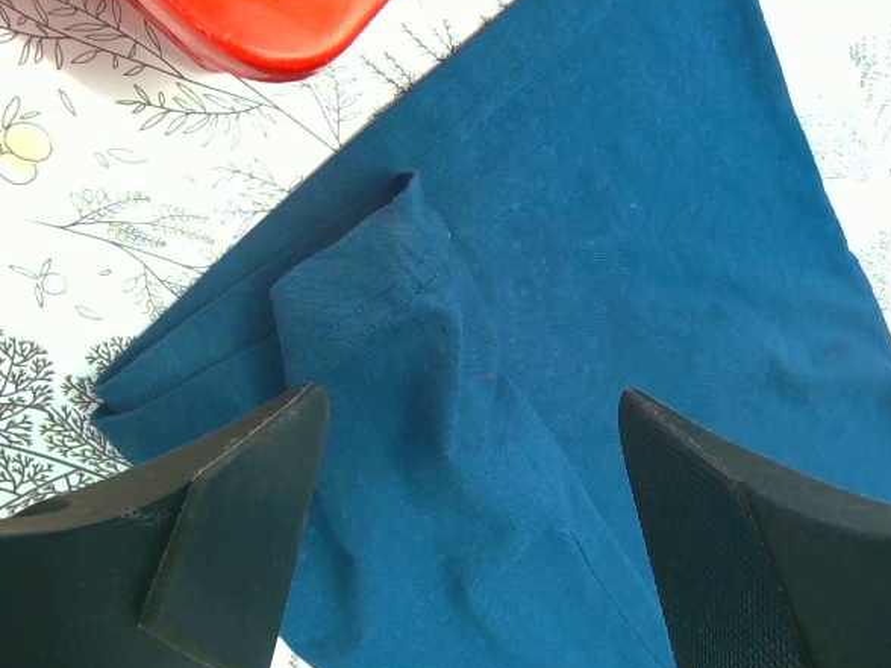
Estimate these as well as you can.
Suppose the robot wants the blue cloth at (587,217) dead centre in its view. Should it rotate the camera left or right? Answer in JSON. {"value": "right"}
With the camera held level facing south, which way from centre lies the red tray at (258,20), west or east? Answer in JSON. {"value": "east"}
